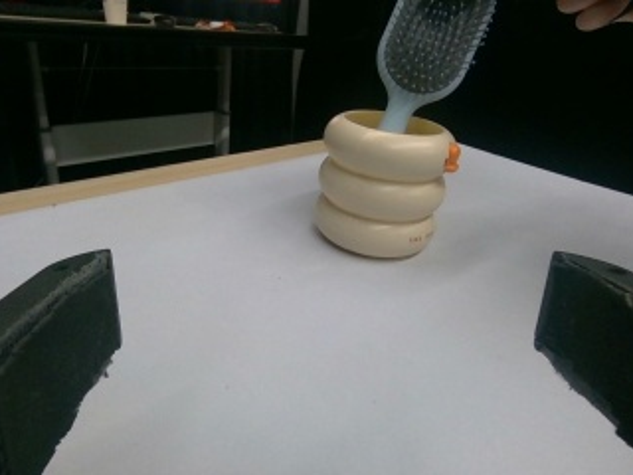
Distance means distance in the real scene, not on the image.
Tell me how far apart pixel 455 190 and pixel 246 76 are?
1705 mm

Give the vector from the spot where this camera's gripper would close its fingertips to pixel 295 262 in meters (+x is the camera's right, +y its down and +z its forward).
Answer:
(-0.018, 0.012, 0.215)

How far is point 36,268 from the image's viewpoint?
276 mm

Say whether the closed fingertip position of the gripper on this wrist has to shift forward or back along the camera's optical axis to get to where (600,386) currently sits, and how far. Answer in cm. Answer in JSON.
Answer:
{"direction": "back", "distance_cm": 3.4}

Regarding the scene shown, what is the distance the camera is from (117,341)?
0.268ft

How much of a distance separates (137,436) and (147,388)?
1.05 inches

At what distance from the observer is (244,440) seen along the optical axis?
0.190 metres

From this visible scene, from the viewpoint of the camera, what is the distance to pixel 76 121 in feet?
5.149

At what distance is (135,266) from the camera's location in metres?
0.294

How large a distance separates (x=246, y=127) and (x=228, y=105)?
0.231m

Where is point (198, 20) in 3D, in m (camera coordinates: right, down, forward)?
(-0.419, -0.771, 1.498)

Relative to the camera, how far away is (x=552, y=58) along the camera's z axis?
807 millimetres

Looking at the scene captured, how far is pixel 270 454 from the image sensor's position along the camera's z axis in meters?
0.186

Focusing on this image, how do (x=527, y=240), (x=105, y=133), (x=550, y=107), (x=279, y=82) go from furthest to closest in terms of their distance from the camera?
1. (x=279, y=82)
2. (x=105, y=133)
3. (x=550, y=107)
4. (x=527, y=240)

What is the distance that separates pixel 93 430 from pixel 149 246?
0.163m

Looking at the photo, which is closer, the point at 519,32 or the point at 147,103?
the point at 519,32

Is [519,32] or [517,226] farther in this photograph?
[519,32]

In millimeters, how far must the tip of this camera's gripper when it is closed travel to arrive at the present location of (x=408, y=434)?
134

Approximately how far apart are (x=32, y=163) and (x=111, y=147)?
309 mm

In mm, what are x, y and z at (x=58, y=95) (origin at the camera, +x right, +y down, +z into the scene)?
(-936, -514, 1492)

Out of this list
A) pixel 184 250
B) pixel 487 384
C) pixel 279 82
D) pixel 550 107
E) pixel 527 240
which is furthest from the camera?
pixel 279 82

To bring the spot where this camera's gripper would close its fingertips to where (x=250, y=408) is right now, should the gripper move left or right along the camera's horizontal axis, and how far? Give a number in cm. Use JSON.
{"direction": "left", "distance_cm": 3.4}

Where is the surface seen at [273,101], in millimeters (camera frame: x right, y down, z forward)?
(-218, -690, 2177)

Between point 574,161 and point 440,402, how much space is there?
75.4 cm

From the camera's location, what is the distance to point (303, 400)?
0.215m

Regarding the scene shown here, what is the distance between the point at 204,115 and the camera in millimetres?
1919
